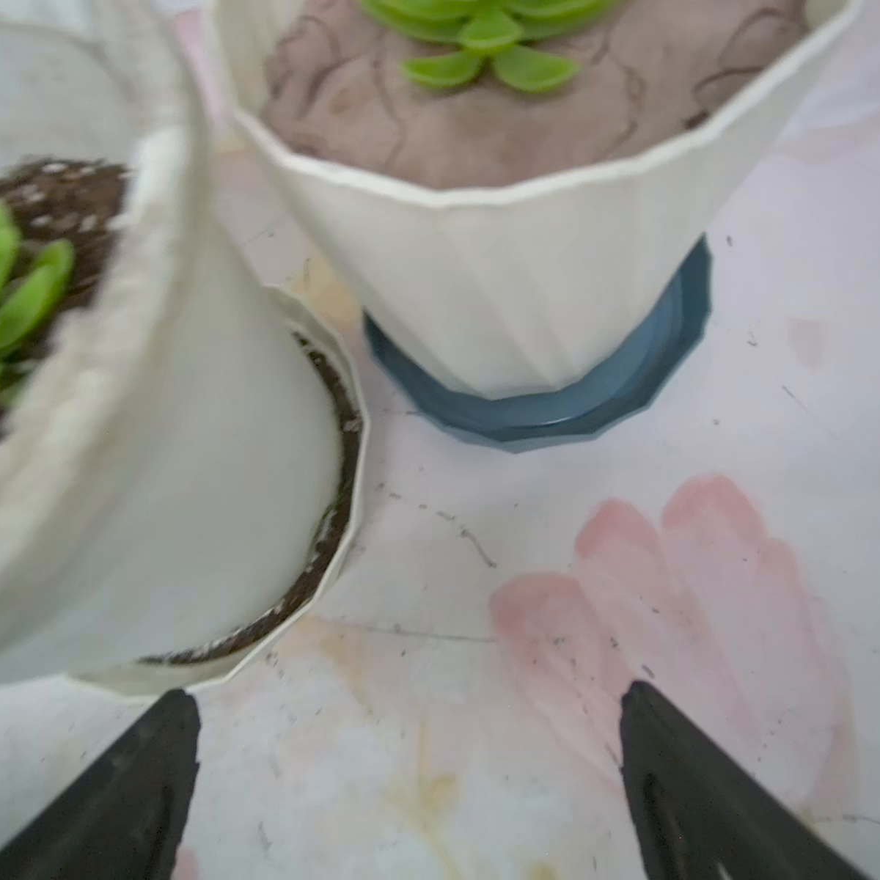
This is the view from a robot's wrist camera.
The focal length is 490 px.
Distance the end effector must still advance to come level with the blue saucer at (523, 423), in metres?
That'd be 0.108 m.
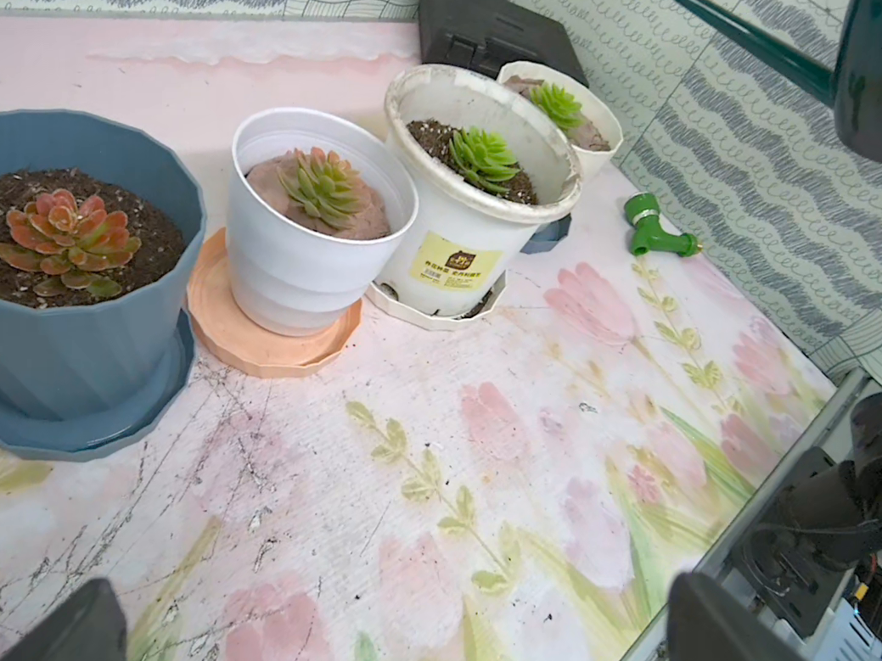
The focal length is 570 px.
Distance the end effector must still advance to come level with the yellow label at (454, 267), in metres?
That'd be 0.345 m.
